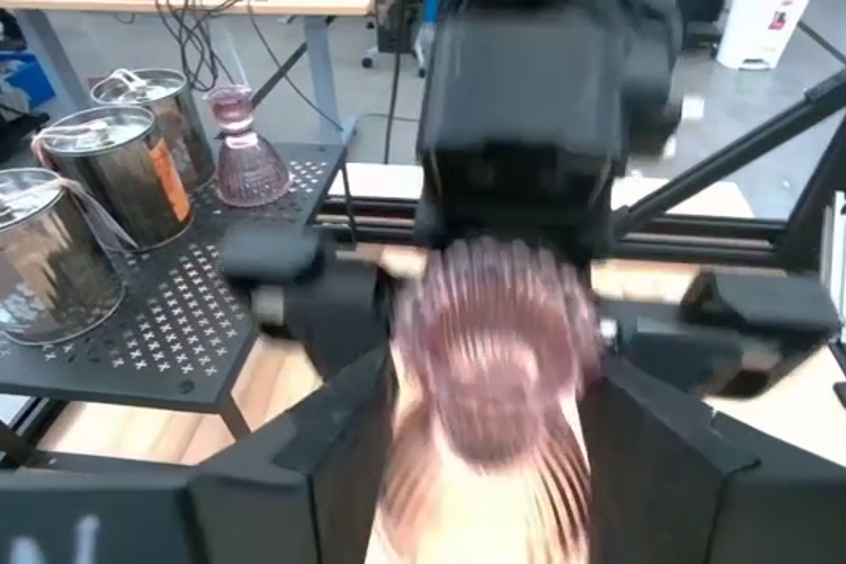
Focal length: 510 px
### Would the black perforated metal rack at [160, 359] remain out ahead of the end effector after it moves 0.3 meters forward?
no

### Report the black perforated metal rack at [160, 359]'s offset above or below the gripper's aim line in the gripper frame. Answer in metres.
0.101 down

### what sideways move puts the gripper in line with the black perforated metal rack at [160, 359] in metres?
0.194 left

